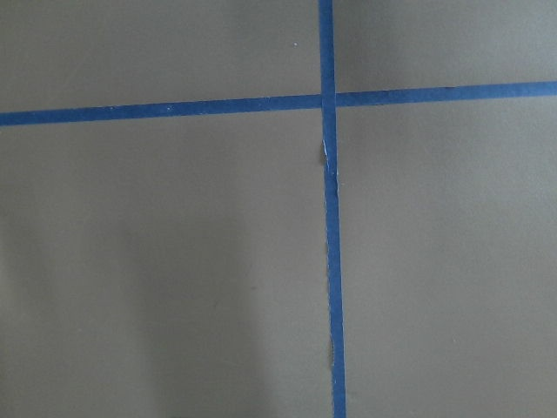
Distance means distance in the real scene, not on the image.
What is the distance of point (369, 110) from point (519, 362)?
22.6cm

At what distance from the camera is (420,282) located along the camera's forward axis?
305 mm

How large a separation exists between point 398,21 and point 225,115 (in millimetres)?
141

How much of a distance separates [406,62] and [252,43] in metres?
0.112

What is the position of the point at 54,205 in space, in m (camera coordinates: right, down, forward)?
(-0.173, -0.001, 0.308)

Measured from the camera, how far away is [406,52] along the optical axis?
290 mm

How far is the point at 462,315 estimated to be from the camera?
1.008 ft

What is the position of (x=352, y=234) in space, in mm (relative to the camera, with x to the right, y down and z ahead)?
(55, 20, 303)

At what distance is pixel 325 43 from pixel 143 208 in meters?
0.182

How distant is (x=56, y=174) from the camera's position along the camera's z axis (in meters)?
0.306

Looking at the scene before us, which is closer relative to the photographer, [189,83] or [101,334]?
[189,83]

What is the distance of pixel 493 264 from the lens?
0.993ft

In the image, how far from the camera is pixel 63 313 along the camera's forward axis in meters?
0.317

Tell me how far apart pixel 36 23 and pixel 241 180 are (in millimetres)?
191

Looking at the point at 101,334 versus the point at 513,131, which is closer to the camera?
the point at 513,131

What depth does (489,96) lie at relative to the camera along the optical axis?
29.0 cm

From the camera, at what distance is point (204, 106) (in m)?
0.297

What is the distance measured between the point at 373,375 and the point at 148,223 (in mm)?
211

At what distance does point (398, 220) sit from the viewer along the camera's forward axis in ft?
0.989

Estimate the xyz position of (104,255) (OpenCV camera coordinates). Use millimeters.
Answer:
(-135, 37, 311)

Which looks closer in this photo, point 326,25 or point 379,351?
point 326,25
